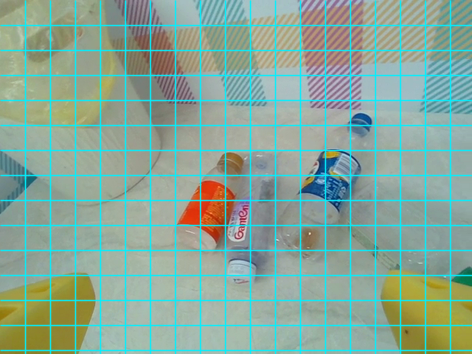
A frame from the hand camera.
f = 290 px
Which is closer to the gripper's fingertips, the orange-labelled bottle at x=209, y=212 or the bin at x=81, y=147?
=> orange-labelled bottle
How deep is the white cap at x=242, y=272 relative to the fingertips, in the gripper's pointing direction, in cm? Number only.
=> 17.0
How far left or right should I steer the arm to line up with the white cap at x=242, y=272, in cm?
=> right by 0.8
